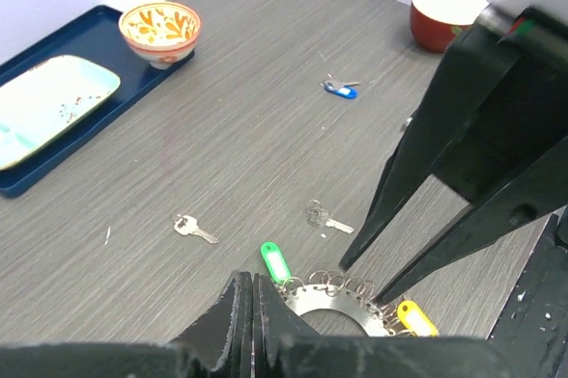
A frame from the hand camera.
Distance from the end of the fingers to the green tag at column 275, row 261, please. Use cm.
24.4 centimetres away.
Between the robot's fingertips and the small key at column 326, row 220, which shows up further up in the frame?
The small key at column 326, row 220 is further up in the frame.
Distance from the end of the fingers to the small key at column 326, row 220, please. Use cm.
29.5 centimetres away.
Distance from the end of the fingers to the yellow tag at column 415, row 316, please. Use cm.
26.6 centimetres away.
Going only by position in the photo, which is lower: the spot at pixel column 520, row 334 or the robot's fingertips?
The spot at pixel column 520, row 334 is lower in the photo.
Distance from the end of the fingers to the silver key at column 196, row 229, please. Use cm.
28.3 centimetres away.
